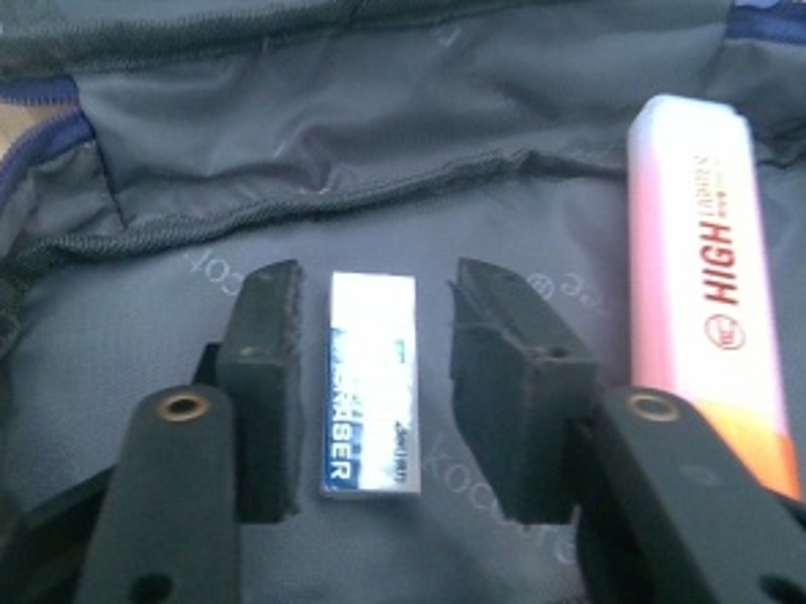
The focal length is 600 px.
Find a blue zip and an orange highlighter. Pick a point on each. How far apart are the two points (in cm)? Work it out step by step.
Blue zip: at (64, 132), depth ≈ 12.6 cm
Orange highlighter: at (703, 312), depth ≈ 11.1 cm
Gap in the image plane ≈ 13.2 cm
Depth gap = 12.6 - 11.1 = 1.5 cm
Straight-line distance = √(gap in the image plane² + depth gap²) = √(13.2² + 1.5²) = 13.3 cm
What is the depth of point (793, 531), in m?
0.051
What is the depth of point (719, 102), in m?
0.151
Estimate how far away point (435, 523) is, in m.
0.111
